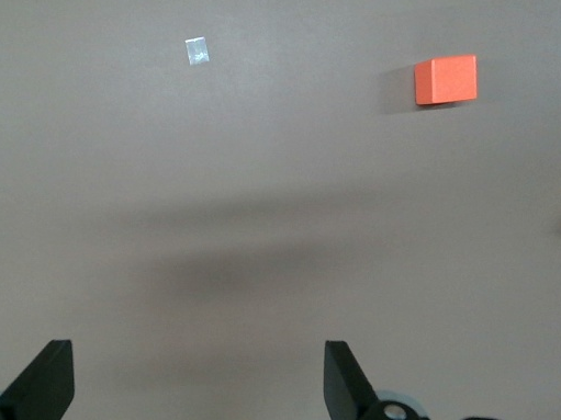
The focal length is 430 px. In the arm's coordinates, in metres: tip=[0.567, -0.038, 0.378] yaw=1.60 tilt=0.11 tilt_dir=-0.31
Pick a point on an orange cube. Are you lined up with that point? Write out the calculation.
Orange cube: pixel (444, 81)
Where the gripper would land: (229, 180)
Gap right in the image ≈ 0.247 m
Gap up in the image ≈ 0.116 m
Image right, in the arm's axes = (cos(yaw), sin(yaw)) = (cos(1.60), sin(1.60)) = (-0.029, 1.000)
Image up, in the arm's axes = (-sin(yaw), cos(yaw)) = (-1.000, -0.029)
Move = gap right * image right + gap up * image up = 0.247 * (-0.029, 1.000) + 0.116 * (-1.000, -0.029) = (-0.123, 0.244) m
Goal = tip + move = (0.567, -0.038) + (-0.123, 0.244) = (0.444, 0.206) m
Distance to move = sqrt((-0.123)^2 + 0.244^2) = 0.273 m
Lined up (within 0.02 m)? 0.273 >= 0.02, so no
